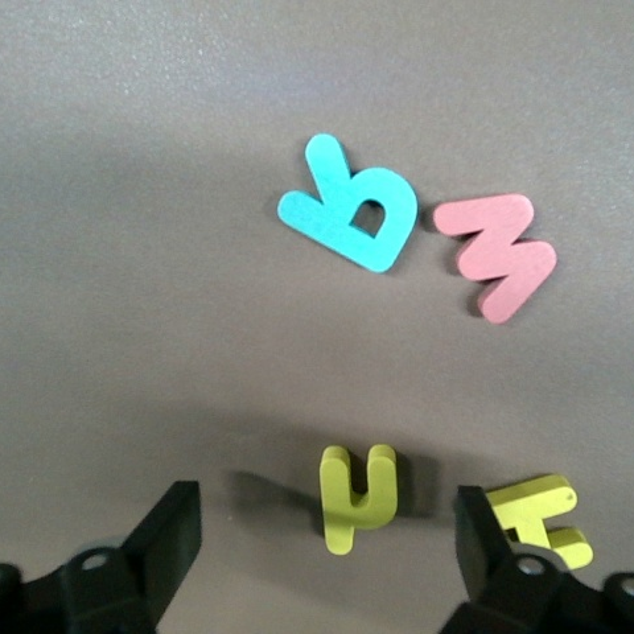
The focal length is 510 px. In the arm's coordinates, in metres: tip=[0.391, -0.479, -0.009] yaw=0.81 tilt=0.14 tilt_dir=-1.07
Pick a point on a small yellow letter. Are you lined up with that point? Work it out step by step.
Small yellow letter: at (357, 497)
Where the gripper would land: (328, 516)
Error right in the image: about 0.009 m
Error up in the image: about 0.009 m
Image right, in the arm's axes = (cos(yaw), sin(yaw)) = (cos(0.81), sin(0.81)) = (0.689, 0.724)
Image up, in the arm's axes = (-sin(yaw), cos(yaw)) = (-0.724, 0.689)
Move = error right * image right + error up * image up = 0.009 * (0.689, 0.724) + 0.009 * (-0.724, 0.689) = (0.000, 0.013) m
New position = tip + move = (0.391, -0.479) + (0.000, 0.013) = (0.391, -0.466) m
Distance to move = sqrt(0.000^2 + 0.013^2) = 0.013 m
Lined up (within 0.02 m)? 0.013 < 0.02, so yes
